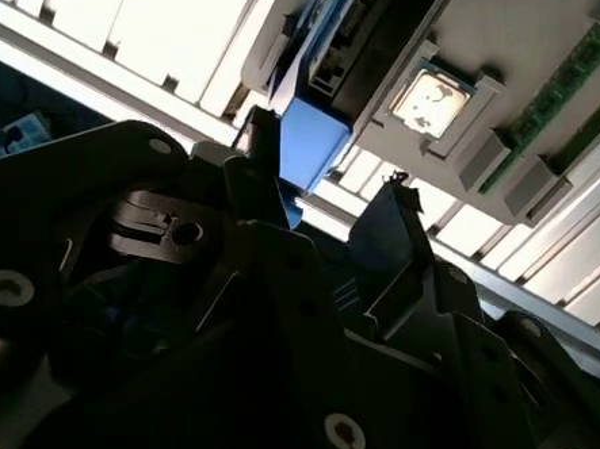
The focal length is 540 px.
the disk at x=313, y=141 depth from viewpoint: 16.6 centimetres
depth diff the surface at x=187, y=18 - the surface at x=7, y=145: -90.4 centimetres
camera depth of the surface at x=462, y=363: 9.0 centimetres
